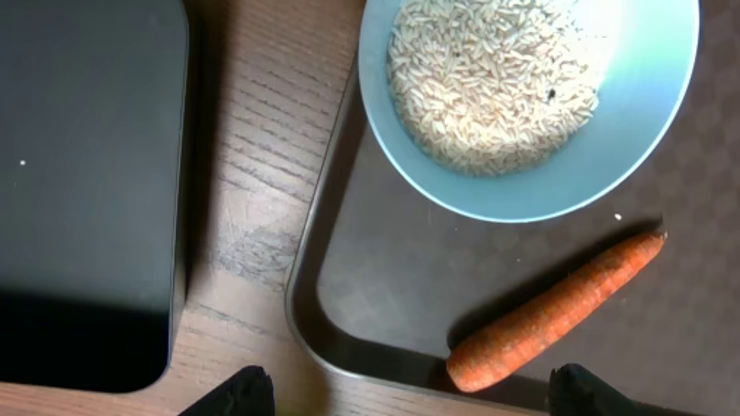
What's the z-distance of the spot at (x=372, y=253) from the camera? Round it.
Depth: 24 centimeters.
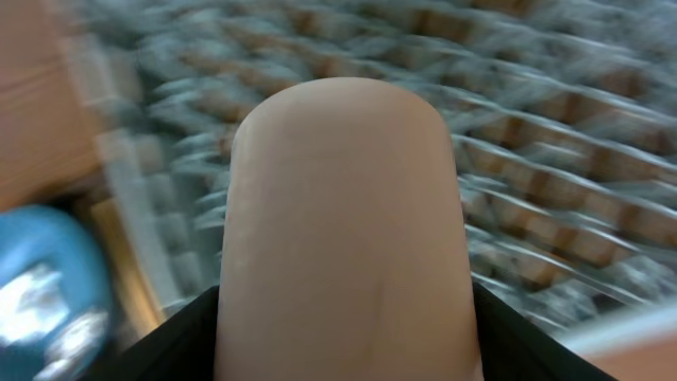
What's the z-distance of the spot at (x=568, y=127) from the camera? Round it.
Depth: 30 centimeters.
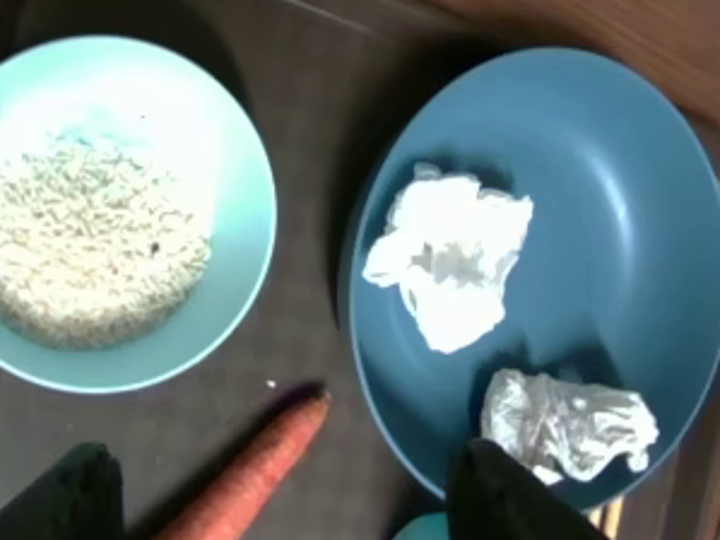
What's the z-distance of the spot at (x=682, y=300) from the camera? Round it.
Depth: 39 centimeters.
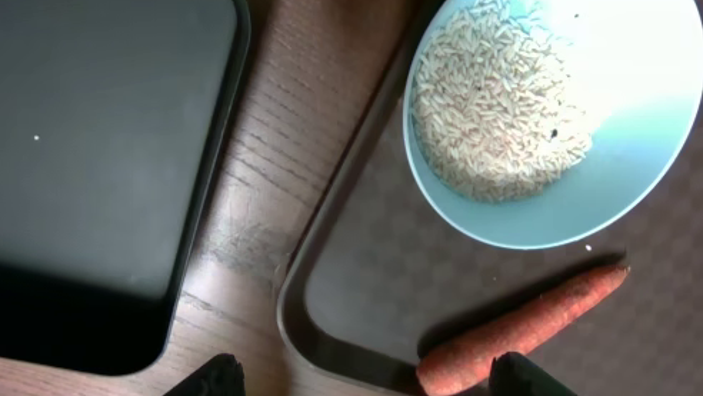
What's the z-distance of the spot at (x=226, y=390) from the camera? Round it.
Depth: 9 centimeters.
